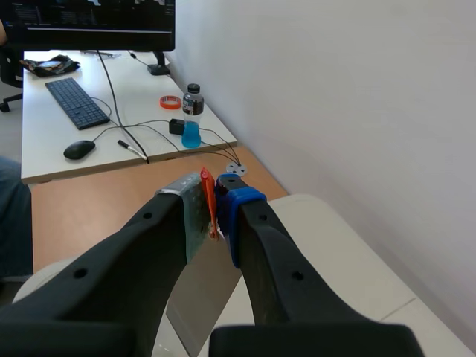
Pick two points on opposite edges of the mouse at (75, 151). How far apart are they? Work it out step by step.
Actual span ≈ 8.5 cm
Edges: (68, 158), (89, 141)
Apparent span = sqrt((89 - 68)^2 + (158 - 141)^2) = 27 px
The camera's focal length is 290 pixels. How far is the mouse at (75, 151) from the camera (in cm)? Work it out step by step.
Depth = focal length * actual span / apparent span = 290 * 8.5 / 27 = 91.3 cm
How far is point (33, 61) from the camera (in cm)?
127.7
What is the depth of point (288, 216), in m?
0.550
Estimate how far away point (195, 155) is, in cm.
100.7
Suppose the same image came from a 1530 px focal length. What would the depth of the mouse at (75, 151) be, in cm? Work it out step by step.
Depth = focal length * actual span / apparent span = 1530 * 8.5 / 27 = 481.7 cm
